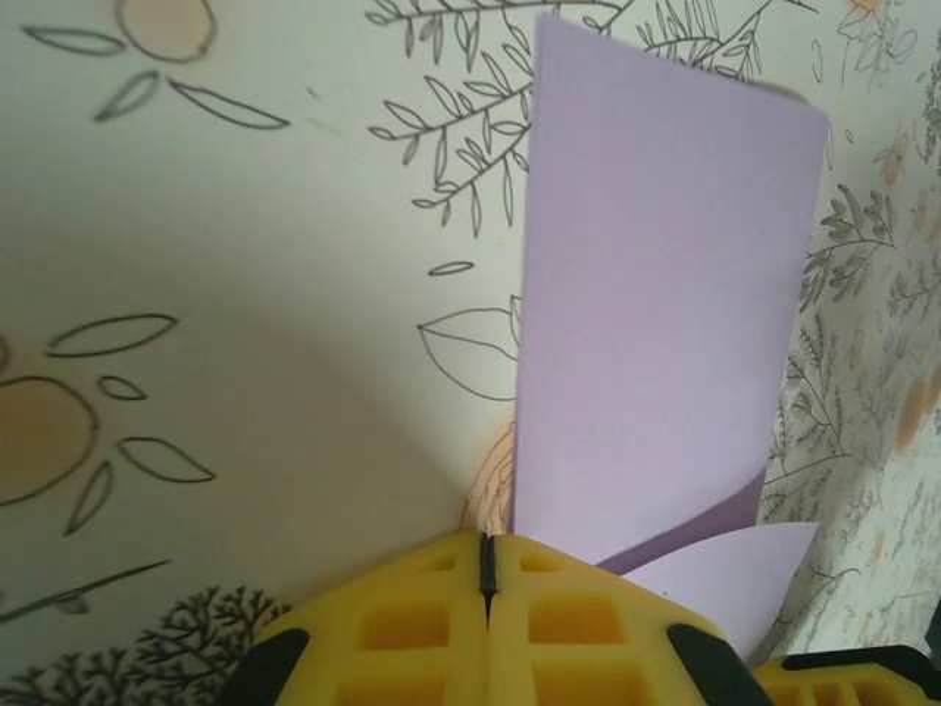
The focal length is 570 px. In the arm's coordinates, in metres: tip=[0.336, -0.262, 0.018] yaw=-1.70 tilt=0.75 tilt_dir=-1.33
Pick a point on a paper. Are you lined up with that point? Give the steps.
Paper: pixel (671, 205)
Spot straight below the gripper: (476, 557)
Error right in the image ≈ 0.049 m
Error up in the image ≈ 0.058 m
Image right, in the arm's axes = (cos(yaw), sin(yaw)) = (cos(-1.70), sin(-1.70)) = (-0.129, -0.992)
Image up, in the arm's axes = (-sin(yaw), cos(yaw)) = (0.992, -0.129)
Move = error right × image right + error up × image up = 0.049 × (-0.129, -0.992) + 0.058 × (0.992, -0.129) = (0.051, -0.056) m
Target = tip + move = (0.336, -0.262) + (0.051, -0.056) = (0.387, -0.318) m
Distance to move = √(0.051² + (-0.056)²) = 0.076 m
Lined up (within 0.02 m)? 0.076 ≥ 0.02, so no
